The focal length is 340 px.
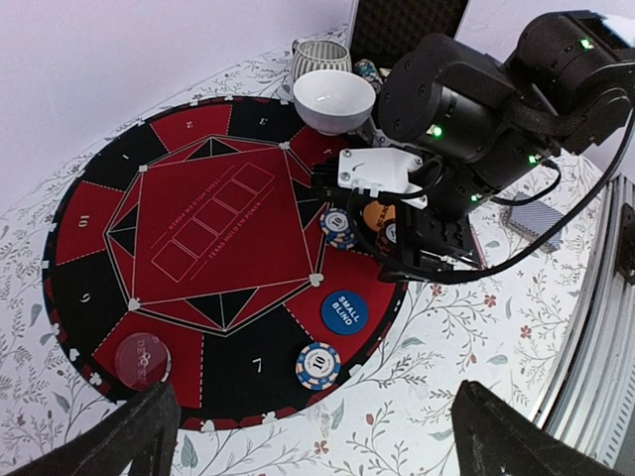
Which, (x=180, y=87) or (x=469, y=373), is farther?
(x=180, y=87)

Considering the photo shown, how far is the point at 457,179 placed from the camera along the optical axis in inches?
9.24

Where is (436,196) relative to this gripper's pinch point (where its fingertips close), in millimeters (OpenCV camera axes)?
(96, -81, 162)

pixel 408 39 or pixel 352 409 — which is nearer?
pixel 352 409

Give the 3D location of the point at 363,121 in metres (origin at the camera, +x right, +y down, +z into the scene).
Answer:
(0.068, -0.154, 0.446)

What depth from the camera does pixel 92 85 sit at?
39.2 centimetres

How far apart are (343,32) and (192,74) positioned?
384mm

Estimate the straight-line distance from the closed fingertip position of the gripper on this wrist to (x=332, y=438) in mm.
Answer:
232

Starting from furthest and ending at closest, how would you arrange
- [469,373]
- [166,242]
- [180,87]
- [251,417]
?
[180,87] > [166,242] > [469,373] > [251,417]

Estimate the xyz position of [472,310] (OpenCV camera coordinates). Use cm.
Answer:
(18.3, 9.0, 35.6)

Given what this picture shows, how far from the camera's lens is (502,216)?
1.427 feet

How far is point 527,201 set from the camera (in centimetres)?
33.0

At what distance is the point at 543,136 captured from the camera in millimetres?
172

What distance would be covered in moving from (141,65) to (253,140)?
225 mm

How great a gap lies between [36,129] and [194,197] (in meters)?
0.273

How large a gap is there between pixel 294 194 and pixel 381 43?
0.352 m

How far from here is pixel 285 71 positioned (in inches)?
22.88

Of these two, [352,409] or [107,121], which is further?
[107,121]

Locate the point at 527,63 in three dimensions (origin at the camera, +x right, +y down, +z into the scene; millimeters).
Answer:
(141, -112, 175)

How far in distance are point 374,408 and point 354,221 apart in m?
0.214

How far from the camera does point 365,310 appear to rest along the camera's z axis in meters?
0.345

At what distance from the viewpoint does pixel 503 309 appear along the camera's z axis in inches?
14.14

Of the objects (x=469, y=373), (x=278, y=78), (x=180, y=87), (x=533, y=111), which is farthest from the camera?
(x=278, y=78)

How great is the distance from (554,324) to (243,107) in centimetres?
55.3

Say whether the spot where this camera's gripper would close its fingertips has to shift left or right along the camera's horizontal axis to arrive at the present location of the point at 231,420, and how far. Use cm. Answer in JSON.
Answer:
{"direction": "left", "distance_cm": 7.8}

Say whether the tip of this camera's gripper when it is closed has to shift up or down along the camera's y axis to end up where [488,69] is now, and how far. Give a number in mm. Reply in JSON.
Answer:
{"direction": "up", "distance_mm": 141}

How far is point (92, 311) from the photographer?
12.48 inches
